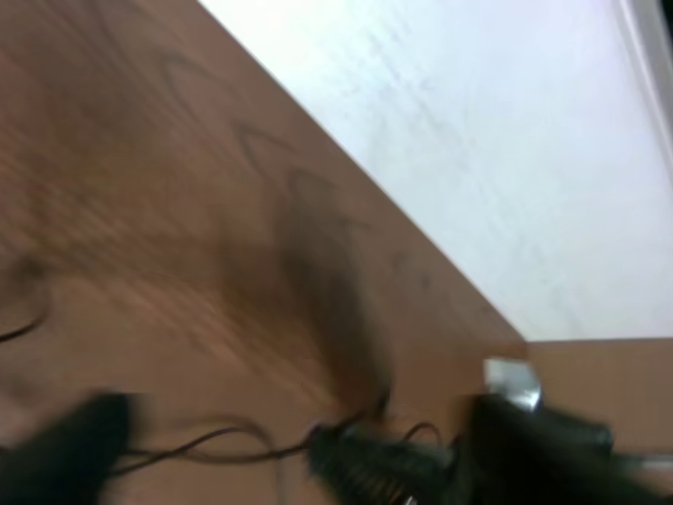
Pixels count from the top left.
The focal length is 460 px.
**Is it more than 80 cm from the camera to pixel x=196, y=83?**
No.

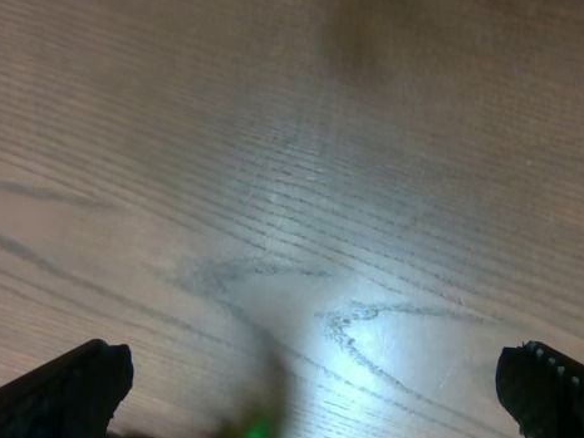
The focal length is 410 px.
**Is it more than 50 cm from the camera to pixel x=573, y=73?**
No.

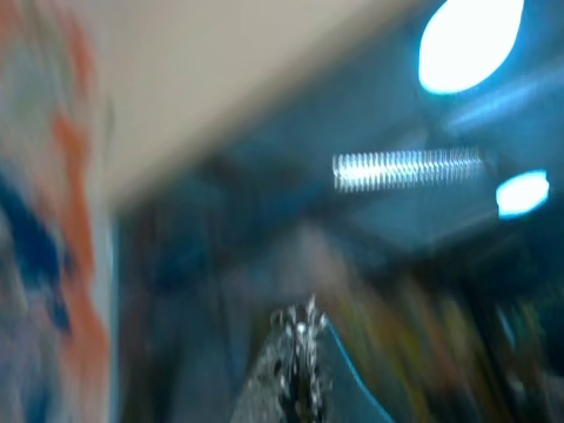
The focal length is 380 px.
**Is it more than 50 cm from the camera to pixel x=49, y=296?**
Yes.

